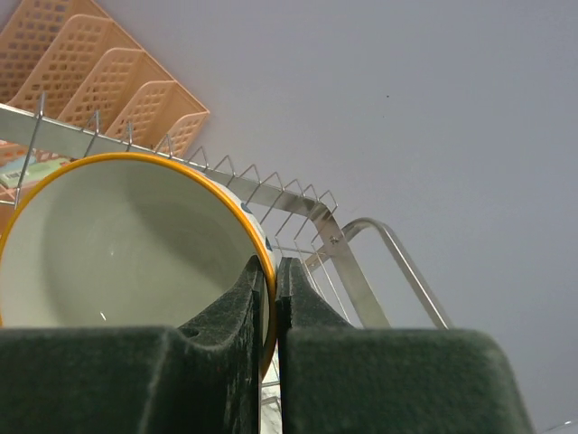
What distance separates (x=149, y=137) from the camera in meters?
0.69

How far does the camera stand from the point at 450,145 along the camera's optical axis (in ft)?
1.74

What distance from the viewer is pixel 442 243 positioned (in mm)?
589

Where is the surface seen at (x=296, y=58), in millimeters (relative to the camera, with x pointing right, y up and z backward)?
(9, 253, -560)

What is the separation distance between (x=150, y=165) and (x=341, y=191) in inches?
19.71

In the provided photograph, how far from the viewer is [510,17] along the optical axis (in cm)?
44.9

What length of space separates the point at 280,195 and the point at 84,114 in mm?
463

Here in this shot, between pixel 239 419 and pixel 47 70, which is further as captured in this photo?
pixel 47 70

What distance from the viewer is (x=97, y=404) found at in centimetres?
3.0

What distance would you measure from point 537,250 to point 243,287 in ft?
1.93

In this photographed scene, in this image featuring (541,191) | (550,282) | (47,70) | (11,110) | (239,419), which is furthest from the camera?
(47,70)

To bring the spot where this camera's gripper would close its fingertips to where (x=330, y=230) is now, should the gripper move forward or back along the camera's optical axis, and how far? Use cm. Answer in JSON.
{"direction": "forward", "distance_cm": 25.9}

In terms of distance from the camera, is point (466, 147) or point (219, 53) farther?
point (219, 53)

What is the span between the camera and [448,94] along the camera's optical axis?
50.5 cm

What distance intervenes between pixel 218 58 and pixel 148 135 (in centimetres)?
20.4

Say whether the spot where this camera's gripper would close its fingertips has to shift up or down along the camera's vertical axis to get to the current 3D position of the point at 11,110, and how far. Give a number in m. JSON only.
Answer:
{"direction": "up", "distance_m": 0.086}

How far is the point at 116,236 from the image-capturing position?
0.16 m

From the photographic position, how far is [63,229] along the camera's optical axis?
0.14m

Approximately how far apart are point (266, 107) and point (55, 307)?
0.51m

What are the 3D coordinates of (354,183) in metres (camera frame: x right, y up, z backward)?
(0.108, 0.060, -0.603)

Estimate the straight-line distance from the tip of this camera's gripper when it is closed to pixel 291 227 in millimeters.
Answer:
520

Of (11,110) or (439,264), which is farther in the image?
(439,264)

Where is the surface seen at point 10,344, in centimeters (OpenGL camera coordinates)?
(-2.7, -1.2, -3.3)

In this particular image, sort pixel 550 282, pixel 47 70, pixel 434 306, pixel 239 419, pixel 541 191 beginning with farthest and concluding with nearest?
pixel 47 70 > pixel 550 282 > pixel 541 191 > pixel 434 306 > pixel 239 419

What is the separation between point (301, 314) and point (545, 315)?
25.69 inches

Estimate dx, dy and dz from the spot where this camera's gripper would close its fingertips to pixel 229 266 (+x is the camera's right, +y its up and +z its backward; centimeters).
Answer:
(-2.0, -0.3, -1.0)

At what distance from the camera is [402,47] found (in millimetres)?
505
